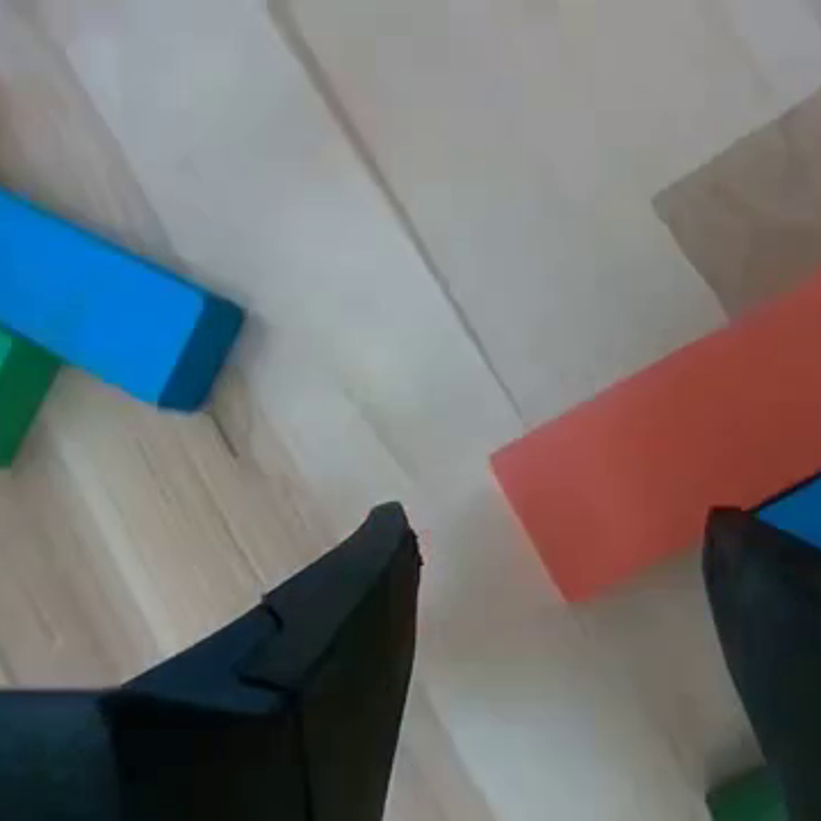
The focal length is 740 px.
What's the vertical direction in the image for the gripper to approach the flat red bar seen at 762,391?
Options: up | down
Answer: up
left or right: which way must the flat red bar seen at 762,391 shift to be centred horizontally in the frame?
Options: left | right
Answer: left
